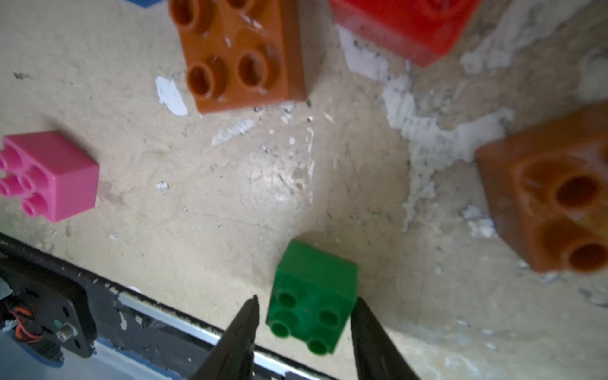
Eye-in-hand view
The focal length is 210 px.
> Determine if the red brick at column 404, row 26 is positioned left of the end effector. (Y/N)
N
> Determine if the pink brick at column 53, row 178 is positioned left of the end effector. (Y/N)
Y
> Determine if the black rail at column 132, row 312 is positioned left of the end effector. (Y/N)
Y
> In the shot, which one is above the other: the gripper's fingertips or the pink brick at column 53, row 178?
the pink brick at column 53, row 178
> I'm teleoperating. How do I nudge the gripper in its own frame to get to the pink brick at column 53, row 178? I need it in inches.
4.7 inches left, 1.9 inches up, 1.1 inches forward
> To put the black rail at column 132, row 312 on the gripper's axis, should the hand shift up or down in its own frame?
down
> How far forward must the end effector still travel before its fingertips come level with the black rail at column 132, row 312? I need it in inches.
1.6 inches
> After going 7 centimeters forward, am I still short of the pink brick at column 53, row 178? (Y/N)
N
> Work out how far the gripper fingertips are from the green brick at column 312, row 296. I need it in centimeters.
1.8 centimeters
